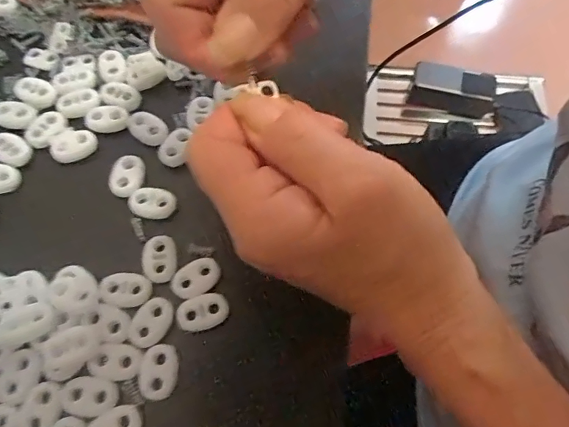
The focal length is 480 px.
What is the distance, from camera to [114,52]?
27.4 cm

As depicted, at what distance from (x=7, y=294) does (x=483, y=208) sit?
0.933 ft

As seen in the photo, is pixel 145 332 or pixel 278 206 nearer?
pixel 278 206

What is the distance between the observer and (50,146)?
249 millimetres

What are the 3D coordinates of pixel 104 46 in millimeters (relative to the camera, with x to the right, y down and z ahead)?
(-107, -99, 282)

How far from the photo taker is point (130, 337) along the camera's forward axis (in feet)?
0.69

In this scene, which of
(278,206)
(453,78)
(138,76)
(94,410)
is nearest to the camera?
(278,206)

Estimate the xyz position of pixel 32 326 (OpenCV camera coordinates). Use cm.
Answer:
(-10.7, 4.8, 20.3)

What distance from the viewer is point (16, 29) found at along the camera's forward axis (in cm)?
28.7

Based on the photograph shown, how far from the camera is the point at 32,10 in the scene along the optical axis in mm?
288

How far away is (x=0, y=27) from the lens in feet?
0.94

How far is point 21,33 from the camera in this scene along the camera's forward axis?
28.6 centimetres

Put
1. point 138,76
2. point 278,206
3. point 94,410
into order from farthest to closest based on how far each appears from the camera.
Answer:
point 138,76, point 94,410, point 278,206

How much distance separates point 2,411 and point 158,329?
2.74 inches

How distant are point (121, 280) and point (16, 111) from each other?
11.8cm

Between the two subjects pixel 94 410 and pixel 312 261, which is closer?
pixel 312 261

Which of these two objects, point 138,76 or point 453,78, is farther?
point 453,78

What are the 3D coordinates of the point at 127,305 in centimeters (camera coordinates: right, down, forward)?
(-7.1, 4.2, 21.5)

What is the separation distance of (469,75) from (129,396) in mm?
749

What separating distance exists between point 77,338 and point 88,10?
0.20 metres

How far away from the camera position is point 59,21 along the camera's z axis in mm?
283

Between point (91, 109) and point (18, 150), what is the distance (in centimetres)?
4.3

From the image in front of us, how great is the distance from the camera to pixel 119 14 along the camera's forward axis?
0.28 meters
